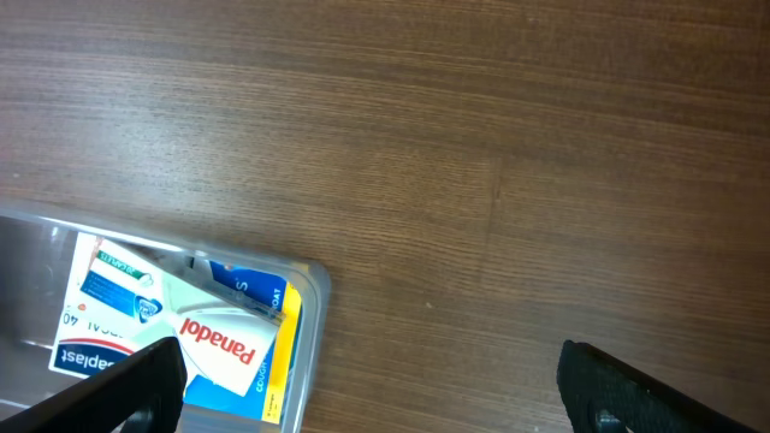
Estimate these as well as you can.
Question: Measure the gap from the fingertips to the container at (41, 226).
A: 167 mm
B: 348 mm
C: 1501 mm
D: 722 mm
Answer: B

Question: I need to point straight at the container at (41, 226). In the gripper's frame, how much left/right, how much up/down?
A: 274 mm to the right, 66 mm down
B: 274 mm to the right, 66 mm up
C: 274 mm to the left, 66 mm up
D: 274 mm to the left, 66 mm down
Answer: D

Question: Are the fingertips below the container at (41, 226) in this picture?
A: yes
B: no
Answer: A

